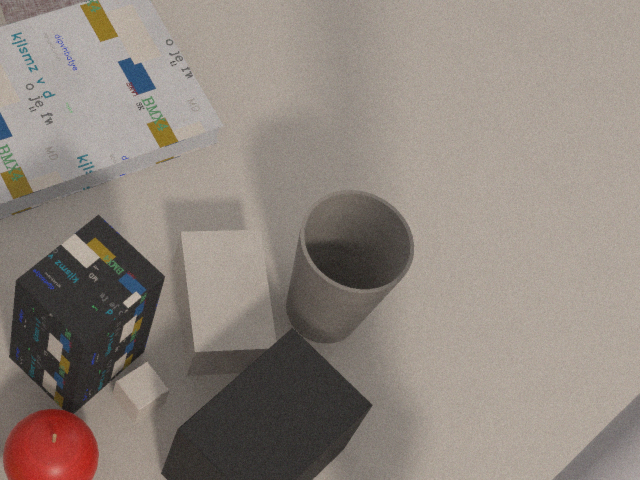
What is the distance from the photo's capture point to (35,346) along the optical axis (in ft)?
3.323

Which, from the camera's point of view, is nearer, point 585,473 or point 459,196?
point 585,473

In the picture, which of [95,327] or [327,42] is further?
[327,42]

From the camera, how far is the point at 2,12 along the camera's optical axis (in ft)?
7.040

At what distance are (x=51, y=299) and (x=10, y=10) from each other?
1283mm

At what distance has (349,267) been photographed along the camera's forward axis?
1.136 metres

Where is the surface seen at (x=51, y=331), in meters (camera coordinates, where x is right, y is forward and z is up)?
(-0.180, 0.973, -0.061)

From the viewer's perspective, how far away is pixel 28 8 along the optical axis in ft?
7.085

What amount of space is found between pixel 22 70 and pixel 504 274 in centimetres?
42.5

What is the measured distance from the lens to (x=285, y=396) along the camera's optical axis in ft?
3.286

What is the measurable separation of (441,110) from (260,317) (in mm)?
294

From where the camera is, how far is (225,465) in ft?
3.175

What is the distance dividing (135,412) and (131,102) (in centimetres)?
26.4

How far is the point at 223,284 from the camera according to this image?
1.085 meters

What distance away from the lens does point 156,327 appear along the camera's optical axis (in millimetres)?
1105

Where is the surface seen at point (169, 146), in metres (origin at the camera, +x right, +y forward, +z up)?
(-0.121, 1.162, 0.075)

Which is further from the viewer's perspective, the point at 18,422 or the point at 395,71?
the point at 395,71
